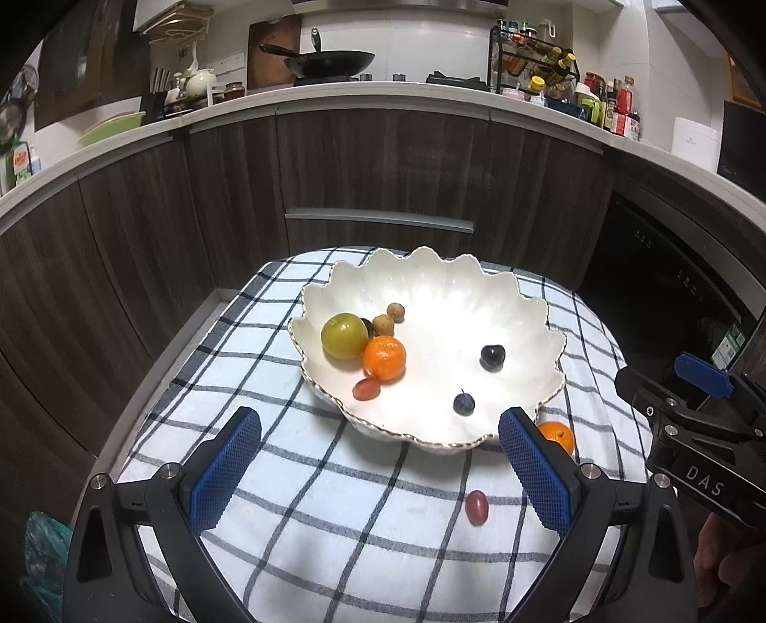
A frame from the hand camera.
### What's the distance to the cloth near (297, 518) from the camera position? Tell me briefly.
It's about 7.6 inches away.

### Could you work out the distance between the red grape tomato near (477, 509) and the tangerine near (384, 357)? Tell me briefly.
The distance is about 6.4 inches.

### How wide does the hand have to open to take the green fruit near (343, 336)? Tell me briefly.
That'd be about 1.9 inches.

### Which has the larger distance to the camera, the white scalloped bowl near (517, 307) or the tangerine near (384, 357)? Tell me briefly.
The white scalloped bowl is more distant.

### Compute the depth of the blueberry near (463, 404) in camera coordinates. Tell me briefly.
Its depth is about 10.5 inches.

